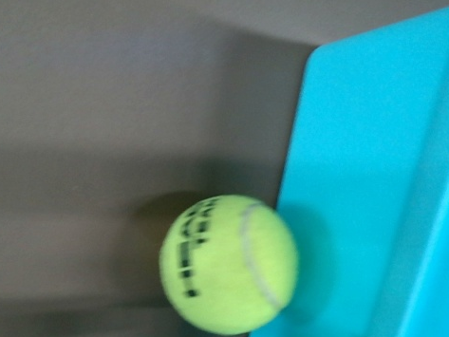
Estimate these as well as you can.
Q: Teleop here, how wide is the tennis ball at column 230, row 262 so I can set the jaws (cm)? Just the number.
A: 6.4
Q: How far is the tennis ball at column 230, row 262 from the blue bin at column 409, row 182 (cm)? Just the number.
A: 7.8
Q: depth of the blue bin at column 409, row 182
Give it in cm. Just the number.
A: 14.4
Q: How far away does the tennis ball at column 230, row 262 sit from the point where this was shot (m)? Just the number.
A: 0.156
